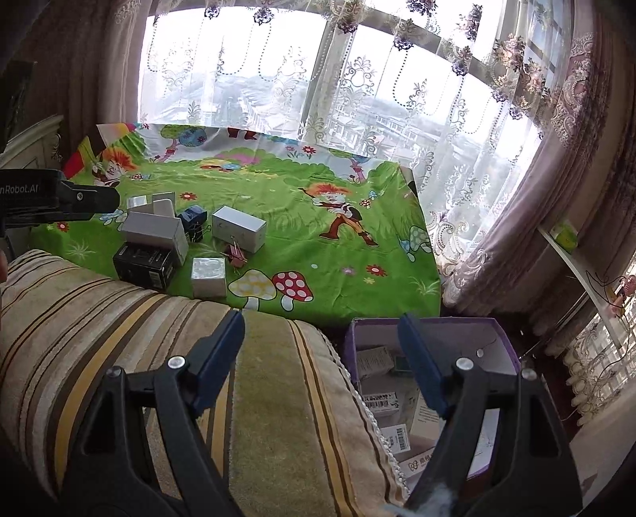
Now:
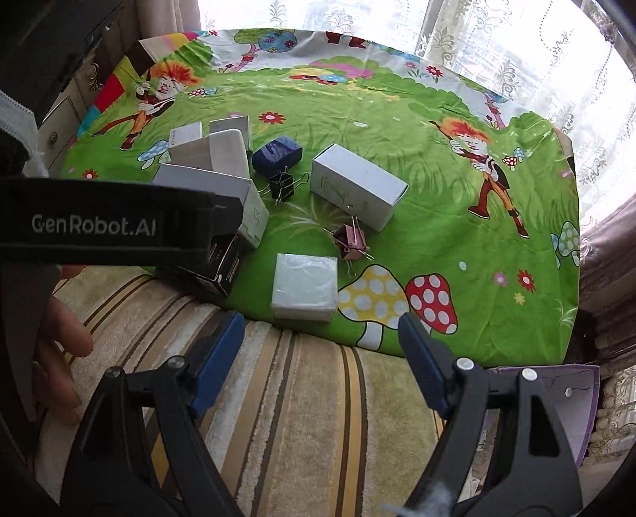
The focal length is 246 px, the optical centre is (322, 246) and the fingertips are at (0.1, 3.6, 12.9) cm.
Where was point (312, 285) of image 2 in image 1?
[210, 270]
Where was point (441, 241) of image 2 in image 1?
[297, 254]
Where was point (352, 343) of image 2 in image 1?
[240, 307]
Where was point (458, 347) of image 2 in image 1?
[317, 308]
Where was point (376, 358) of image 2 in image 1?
[254, 313]
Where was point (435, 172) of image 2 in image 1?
[296, 218]
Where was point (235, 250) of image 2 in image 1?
[170, 260]
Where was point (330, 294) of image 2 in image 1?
[220, 272]
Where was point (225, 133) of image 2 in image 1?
[162, 201]
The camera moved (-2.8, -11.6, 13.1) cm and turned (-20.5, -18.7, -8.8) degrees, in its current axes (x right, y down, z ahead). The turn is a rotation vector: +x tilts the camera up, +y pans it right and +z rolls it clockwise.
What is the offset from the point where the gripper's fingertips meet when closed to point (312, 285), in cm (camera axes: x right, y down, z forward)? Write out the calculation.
Match in image 1: (210, 270)
Lens distortion: small
With the camera's turn undone = (210, 270) rotated by (20.5, 18.7, 8.8) degrees = (300, 171)
Parallax in y = 171 − 285 = -114 px
Pixels from centre = 171 − 246 = -75 px
Depth = (focal length × move down − pixels from centre × move ahead) / parallax = (246 × (-11.6) − (-75) × 13.1) / (-114) = (-2853.6 − (-982.5)) / (-114) = -1871.1 / (-114) = 16.4 cm
Right of the camera = (x − centre x) × depth / focal length = (312 − 322) × 16.4 / 246 = -0.7 cm
Down from the camera = (y − centre y) × depth / focal length = (285 − 246) × 16.4 / 246 = 2.6 cm
Offset = (right, down, depth) − fingertips = (-0.7, 2.6, 16.4) − (0.1, 3.6, 12.9) = (-0.8, -1.0, 3.5) cm
Would the fingertips close on that exact spot? no
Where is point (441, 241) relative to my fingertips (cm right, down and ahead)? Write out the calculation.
Match in image 1: (297, 254)
Lens distortion: small
With the camera's turn undone = (297, 254) rotated by (20.5, 18.7, 8.8) degrees = (386, 164)
Parallax in y = 164 − 241 = -77 px
Pixels from centre = 164 − 246 = -82 px
Depth = (focal length × move down − pixels from centre × move ahead) / parallax = (246 × (-11.6) − (-82) × 13.1) / (-77) = (-2853.6 − (-1074.2)) / (-77) = -1779.4 / (-77) = 23.1 cm
Right of the camera ≈ 12.2 cm
Down from the camera ≈ -0.6 cm
Offset = (right, down, depth) − fingertips = (12.2, -0.6, 23.1) − (0.1, 3.6, 12.9) = (12.1, -4.2, 10.2) cm
Would the fingertips close on that exact spot? no
